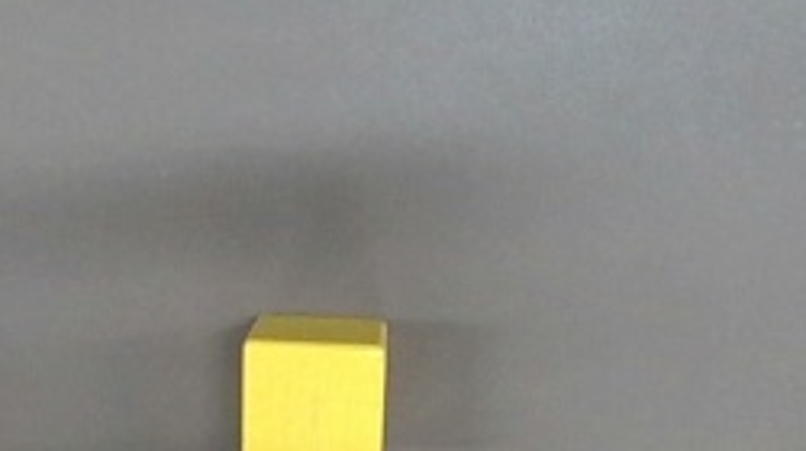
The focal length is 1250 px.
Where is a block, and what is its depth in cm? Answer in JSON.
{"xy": [314, 397], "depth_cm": 43.7}
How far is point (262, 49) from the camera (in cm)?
45.0
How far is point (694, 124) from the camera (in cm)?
45.7
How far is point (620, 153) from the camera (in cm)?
46.0
